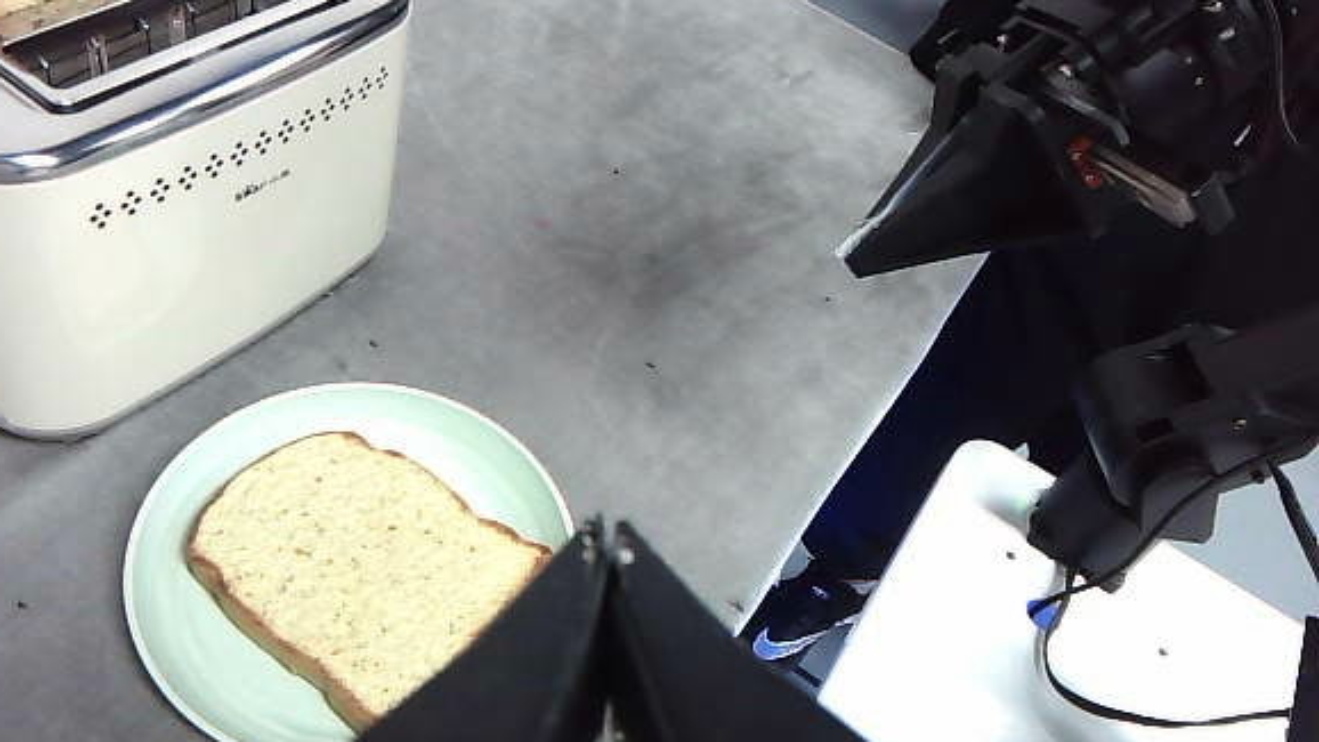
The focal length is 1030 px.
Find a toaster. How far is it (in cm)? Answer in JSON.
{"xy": [115, 195], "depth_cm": 40.8}
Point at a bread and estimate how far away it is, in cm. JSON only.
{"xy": [338, 551], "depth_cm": 47.3}
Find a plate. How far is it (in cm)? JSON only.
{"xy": [227, 686], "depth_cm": 44.2}
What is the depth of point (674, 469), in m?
0.577
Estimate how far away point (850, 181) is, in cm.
81.0
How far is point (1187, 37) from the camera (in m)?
0.329
